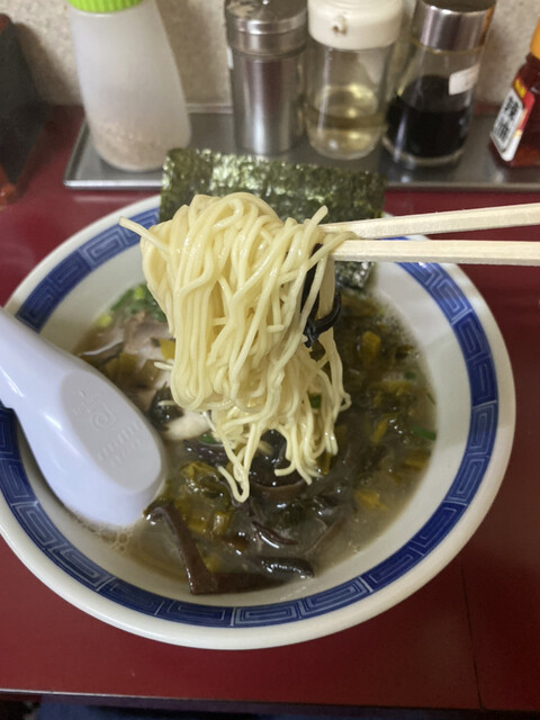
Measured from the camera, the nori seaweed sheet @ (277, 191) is 363 millimetres away.
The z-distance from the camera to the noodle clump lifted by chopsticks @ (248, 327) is 268 millimetres.
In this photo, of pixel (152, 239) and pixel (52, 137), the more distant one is pixel (52, 137).
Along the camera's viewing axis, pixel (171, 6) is 407 millimetres out.
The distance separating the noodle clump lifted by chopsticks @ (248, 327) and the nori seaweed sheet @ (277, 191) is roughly 118 millimetres.
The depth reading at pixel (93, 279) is 358 millimetres.
